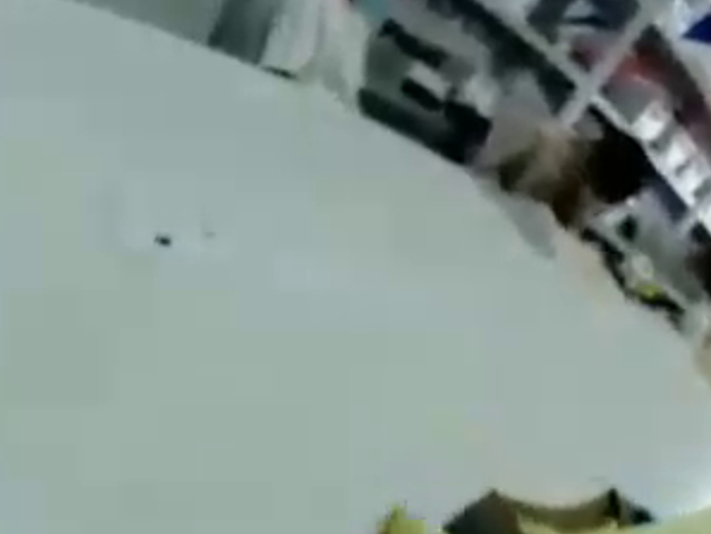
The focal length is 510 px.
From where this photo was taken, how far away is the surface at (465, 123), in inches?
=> Depth: 91.7 in.
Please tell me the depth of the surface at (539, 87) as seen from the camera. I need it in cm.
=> Around 294.1 cm.
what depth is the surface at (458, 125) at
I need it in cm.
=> Approximately 229.2 cm.
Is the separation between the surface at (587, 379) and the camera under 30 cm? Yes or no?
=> no
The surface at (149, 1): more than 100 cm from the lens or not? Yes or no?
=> yes
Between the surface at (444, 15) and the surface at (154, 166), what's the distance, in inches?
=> Roughly 103.5 in in a straight line.
